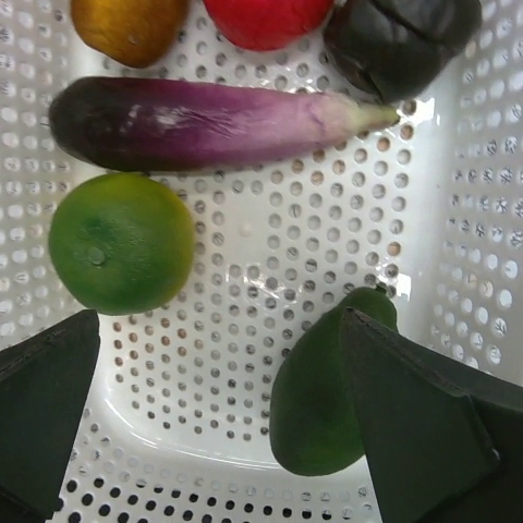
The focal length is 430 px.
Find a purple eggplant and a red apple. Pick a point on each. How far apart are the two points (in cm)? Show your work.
Purple eggplant: at (119, 124), depth ≈ 19.8 cm
Red apple: at (255, 24), depth ≈ 17.5 cm
Gap in the image plane ≈ 7.0 cm
Depth gap = 19.8 − 17.5 = 2.3 cm
Straight-line distance = √(gap in the image plane² + depth gap²) = √(7.0² + 2.3²) = 7.4 cm
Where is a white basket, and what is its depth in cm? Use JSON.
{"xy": [446, 206], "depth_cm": 21.1}
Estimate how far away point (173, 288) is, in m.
0.21
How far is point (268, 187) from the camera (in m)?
0.23
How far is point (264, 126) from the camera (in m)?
0.19
